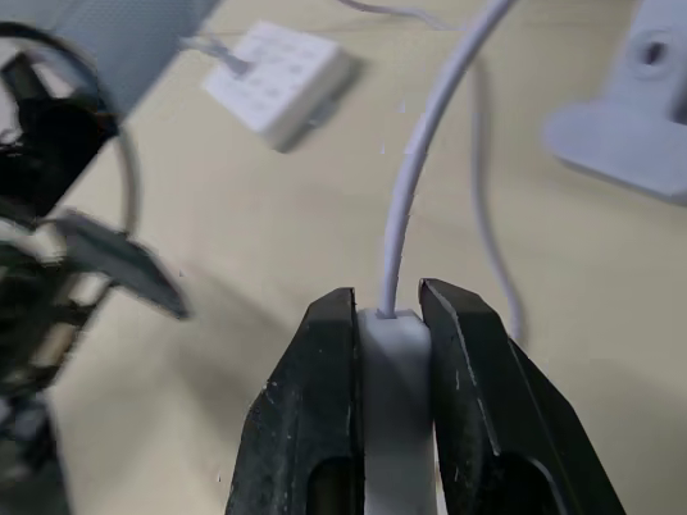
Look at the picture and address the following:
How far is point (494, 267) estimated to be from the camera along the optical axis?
221 mm

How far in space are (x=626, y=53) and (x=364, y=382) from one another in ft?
0.621

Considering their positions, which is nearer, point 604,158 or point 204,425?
point 604,158

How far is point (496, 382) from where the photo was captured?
6.5 cm

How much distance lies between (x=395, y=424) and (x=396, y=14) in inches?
15.08

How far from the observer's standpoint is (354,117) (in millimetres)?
349

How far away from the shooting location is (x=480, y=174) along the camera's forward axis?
0.253 metres

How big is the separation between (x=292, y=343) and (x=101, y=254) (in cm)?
11.7

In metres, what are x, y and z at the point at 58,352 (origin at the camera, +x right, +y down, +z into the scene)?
(-0.111, 0.037, 0.194)

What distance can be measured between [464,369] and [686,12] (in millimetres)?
189

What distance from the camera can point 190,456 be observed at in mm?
268

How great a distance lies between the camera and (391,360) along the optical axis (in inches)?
3.26

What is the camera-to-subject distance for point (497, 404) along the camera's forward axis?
2.48 inches

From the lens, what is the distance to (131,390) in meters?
0.328

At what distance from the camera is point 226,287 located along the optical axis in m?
0.329

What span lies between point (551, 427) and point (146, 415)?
295 millimetres

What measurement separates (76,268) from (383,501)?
152 mm

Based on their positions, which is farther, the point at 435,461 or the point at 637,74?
the point at 637,74

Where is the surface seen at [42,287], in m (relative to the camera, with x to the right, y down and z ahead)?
(-0.111, 0.011, 0.183)

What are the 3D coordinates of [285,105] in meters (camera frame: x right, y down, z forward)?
(-0.043, -0.111, 0.369)

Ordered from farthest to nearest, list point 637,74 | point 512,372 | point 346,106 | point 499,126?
point 346,106 → point 499,126 → point 637,74 → point 512,372

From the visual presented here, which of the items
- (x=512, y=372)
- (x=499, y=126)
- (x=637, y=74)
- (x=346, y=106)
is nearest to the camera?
(x=512, y=372)

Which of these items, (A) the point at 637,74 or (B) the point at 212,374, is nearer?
(A) the point at 637,74
